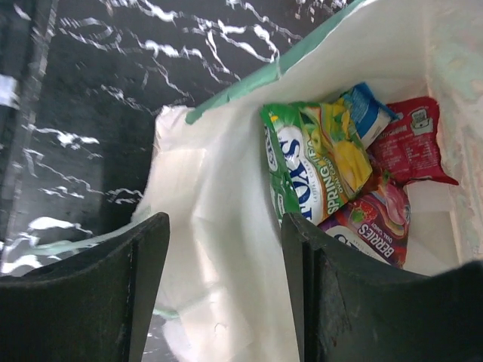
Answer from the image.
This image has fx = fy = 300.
- In which horizontal direction in the image should the gripper be moved to line up with the purple berry packet near (370, 230)?
- Right.
- would the gripper's fingertips end up short of the purple berry packet near (370, 230) after going 3 cm forward?
- Yes.
- Is the tool center point of the end effector to the left of the red packet near (411, 144)?
- Yes.
- Seen in this image, does the gripper lie right or left of the blue packet near (367, 108)?
- Left.
- Toward the purple berry packet near (370, 230) in the image: is the blue packet near (367, 108) moved up or down?
- Down.
